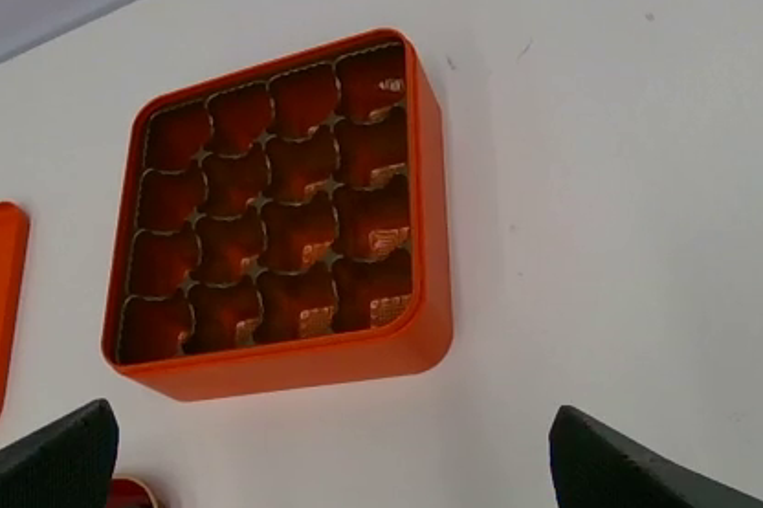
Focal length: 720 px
forward distance from the fingertips along the tool axis to the orange box near (343,112):
27.9 cm
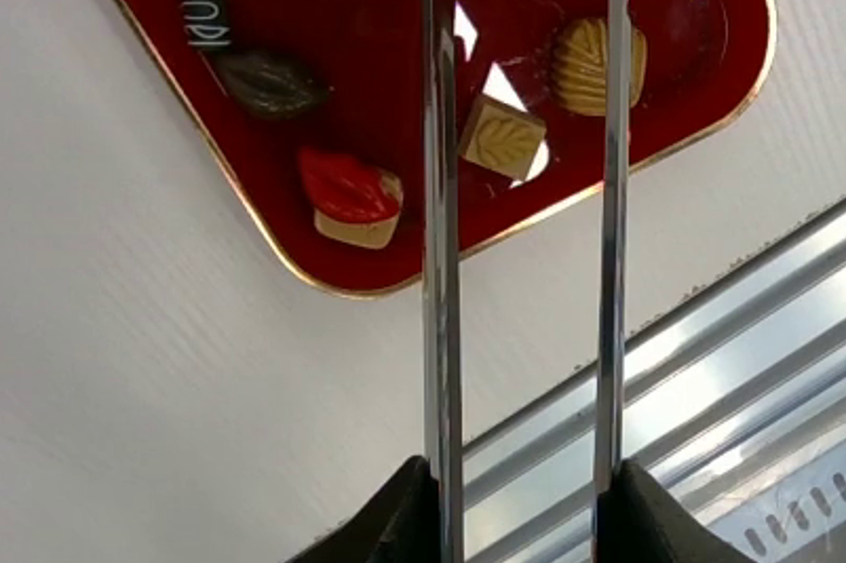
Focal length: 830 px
forward distance from the fingertips along the tool axis to the chocolate near (273,87):
13.6 cm
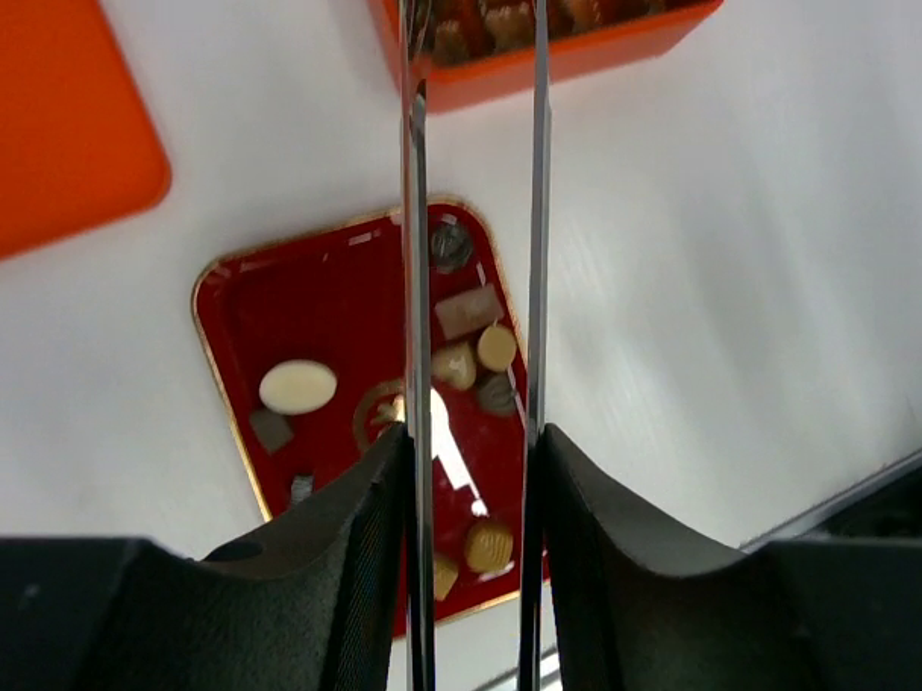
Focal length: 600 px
forward distance from the fingertips along the tool axis to the red tray near (319,296):
16.7 cm
